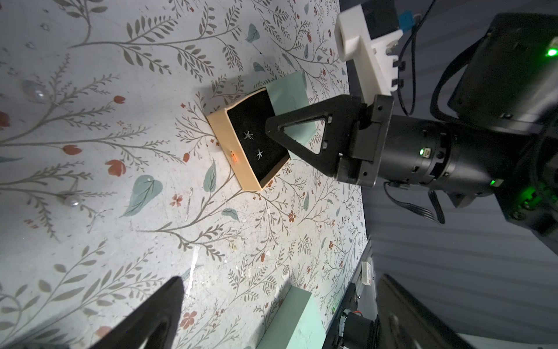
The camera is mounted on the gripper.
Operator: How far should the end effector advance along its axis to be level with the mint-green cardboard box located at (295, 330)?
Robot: approx. 75 mm
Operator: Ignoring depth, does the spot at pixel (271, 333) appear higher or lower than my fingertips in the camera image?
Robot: lower
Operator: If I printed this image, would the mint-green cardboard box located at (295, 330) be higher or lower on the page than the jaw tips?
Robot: lower
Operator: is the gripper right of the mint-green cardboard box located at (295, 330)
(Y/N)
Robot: N
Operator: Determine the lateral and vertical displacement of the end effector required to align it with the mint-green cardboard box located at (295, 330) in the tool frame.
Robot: right 21 mm, down 188 mm
